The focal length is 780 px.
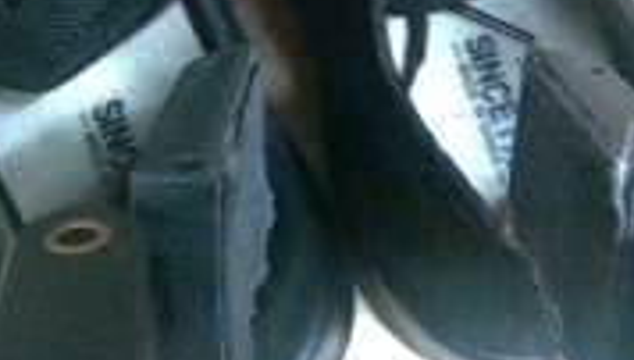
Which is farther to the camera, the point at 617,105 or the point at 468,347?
the point at 468,347

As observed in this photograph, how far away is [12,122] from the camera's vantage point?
16.8 centimetres

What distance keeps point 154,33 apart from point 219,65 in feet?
0.231

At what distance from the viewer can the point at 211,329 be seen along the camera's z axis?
3.28 inches

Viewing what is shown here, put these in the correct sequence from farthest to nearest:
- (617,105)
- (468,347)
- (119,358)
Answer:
(468,347), (617,105), (119,358)

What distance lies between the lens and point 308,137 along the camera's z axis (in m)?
0.232

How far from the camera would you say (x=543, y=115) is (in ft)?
0.322

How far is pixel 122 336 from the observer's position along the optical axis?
6.3cm

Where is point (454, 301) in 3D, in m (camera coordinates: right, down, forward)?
(0.031, 0.027, 0.177)

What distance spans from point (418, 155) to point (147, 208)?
88mm

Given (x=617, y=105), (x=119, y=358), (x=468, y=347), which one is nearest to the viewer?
(x=119, y=358)

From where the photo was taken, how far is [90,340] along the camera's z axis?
63 mm

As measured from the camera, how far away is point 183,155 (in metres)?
0.081

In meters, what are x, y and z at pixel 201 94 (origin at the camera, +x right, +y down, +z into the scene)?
(-0.014, -0.011, 0.094)

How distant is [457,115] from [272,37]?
68mm

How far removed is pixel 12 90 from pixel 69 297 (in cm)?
11.4

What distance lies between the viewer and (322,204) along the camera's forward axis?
0.207m

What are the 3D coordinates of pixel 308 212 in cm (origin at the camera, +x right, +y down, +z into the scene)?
(-0.2, 0.8, 19.8)

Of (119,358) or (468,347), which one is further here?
(468,347)

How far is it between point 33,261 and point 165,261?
0.044 ft

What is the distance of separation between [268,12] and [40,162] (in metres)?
0.094

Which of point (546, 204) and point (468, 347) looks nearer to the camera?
point (546, 204)

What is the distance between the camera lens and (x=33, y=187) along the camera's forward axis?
16.7 cm
